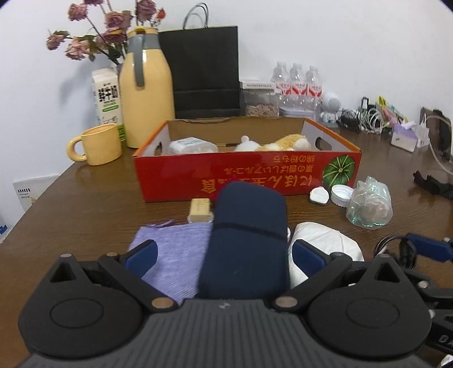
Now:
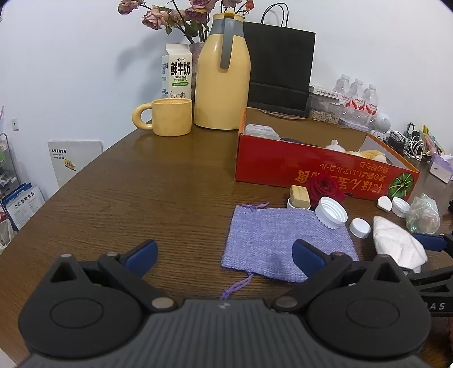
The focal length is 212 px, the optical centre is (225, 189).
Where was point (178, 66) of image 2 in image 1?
[106, 92]
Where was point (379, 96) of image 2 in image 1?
[323, 76]
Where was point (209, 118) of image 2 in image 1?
[137, 138]
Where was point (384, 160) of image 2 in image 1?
[309, 148]
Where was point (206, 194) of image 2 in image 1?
[115, 221]
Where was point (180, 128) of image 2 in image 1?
[110, 153]
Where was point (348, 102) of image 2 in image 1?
[288, 89]
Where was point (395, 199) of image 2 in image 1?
[335, 187]
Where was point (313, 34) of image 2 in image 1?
[235, 28]
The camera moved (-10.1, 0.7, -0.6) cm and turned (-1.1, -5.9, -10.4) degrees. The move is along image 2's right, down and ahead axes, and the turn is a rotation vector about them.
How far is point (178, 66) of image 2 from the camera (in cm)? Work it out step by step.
Match in image 1: (106, 92)
Lens distortion: too large to triangulate
Depth by eye ≈ 51.4 cm
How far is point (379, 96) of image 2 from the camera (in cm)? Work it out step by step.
Match in image 1: (323, 76)
Lens distortion: too large to triangulate
Depth by eye ≈ 62.0 cm
